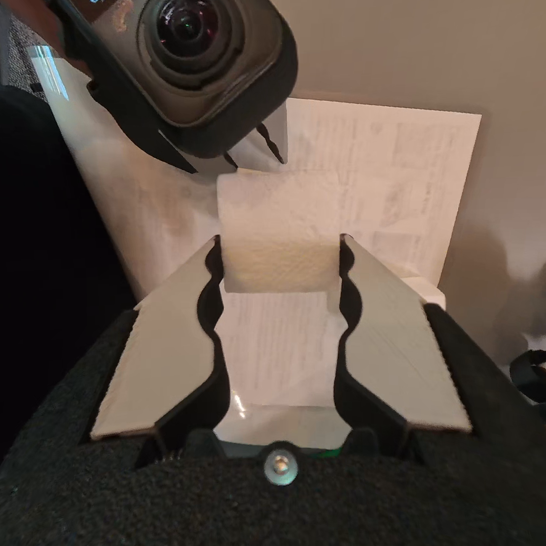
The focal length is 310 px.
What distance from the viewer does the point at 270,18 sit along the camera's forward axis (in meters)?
0.076

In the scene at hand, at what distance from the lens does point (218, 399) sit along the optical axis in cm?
7.3

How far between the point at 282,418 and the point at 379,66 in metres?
0.327

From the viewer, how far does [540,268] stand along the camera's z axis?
25.6 centimetres

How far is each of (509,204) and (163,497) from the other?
303mm

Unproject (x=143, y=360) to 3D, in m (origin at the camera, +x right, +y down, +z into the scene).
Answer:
(-0.031, 0.021, 0.076)

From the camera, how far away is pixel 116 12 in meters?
0.080

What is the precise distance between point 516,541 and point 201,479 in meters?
0.047

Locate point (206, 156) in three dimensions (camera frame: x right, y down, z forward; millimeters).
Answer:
(-20, -36, 95)

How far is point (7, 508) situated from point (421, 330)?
9.2 cm

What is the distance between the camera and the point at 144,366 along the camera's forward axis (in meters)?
0.075

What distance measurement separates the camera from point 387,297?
3.76 inches

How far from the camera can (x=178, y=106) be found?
8.1cm

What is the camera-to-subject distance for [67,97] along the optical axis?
9.38 inches

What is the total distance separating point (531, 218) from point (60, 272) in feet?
1.201

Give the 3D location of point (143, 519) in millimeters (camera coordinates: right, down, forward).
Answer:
(-19, 36, 46)

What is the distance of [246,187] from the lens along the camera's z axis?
0.420 ft

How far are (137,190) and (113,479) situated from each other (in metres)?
0.243
